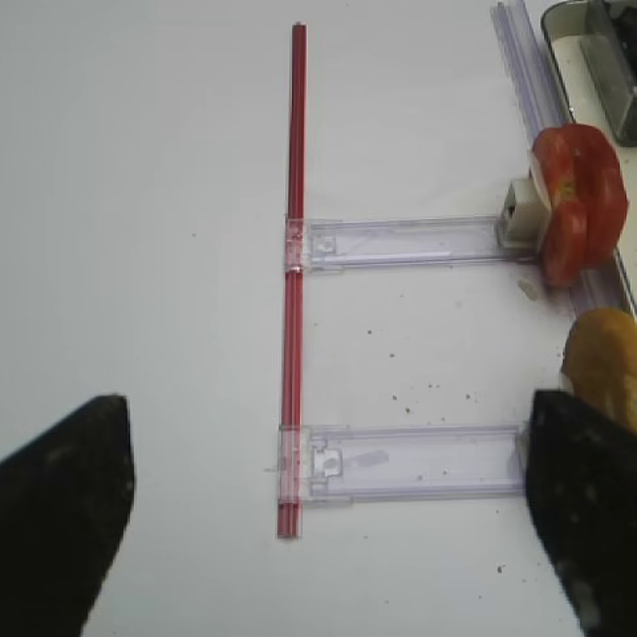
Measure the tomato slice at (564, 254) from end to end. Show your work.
Real size: about 4.5 cm
Edges: (564, 202), (564, 285)
Size in pixels = 285 - 202 = 83 px
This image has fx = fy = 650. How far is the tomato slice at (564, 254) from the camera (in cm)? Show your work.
Distance = focal length * real size / size in pixels = 650 * 4.5 / 83 = 35.2 cm
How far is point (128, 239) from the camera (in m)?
0.42
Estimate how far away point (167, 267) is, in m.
0.41
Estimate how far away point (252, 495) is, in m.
0.33
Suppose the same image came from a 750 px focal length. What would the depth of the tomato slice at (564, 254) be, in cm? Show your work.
Distance = focal length * real size / size in pixels = 750 * 4.5 / 83 = 40.7 cm
